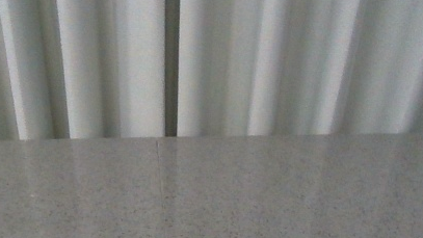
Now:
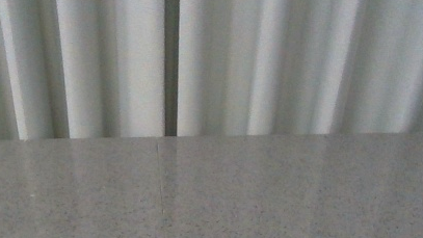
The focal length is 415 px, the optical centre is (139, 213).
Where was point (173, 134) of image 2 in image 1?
[173, 134]
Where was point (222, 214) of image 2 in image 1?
[223, 215]
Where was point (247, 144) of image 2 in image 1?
[248, 145]
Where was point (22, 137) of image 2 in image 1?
[22, 137]
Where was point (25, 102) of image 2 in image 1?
[25, 102]
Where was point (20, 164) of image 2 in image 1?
[20, 164]
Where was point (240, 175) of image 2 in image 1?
[240, 175]
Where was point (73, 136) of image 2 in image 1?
[73, 136]
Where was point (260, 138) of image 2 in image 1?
[260, 139]
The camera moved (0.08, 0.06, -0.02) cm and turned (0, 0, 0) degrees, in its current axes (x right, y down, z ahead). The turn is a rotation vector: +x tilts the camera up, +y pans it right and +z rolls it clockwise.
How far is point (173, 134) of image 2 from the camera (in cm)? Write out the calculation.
Match in image 1: (173, 134)
Lens distortion: small
With the camera's turn undone = (173, 134) rotated by (0, 0, 0) degrees = (173, 134)
Parallax in x = 173 - 173 = 0 px, too small to triangulate
Depth by eye: about 68.1 cm
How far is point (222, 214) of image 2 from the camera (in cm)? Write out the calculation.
Match in image 1: (223, 215)
Lens distortion: small
With the camera's turn undone = (223, 215) rotated by (0, 0, 0) degrees = (223, 215)
Parallax in x = 223 - 222 = 1 px, too small to triangulate
Depth by eye: about 44.6 cm
